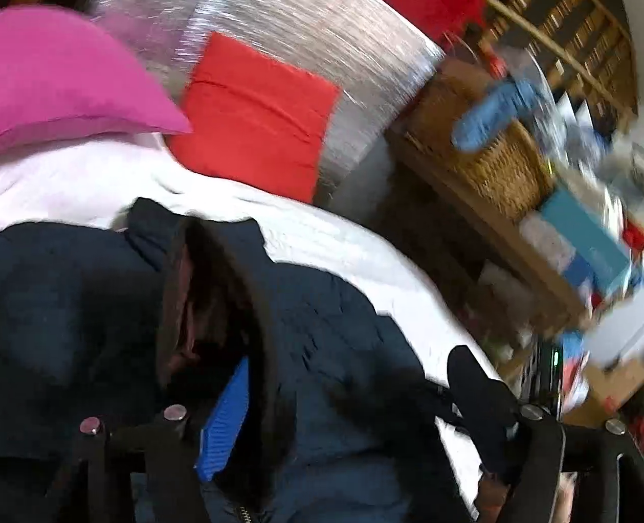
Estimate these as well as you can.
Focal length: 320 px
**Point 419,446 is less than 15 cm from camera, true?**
No.

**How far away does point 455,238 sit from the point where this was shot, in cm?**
103.9 cm.

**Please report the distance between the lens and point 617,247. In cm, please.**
51.1 cm.

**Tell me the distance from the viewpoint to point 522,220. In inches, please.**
28.6 in.

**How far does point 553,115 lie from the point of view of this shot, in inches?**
21.6 in.

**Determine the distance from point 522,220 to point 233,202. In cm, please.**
72.4 cm.

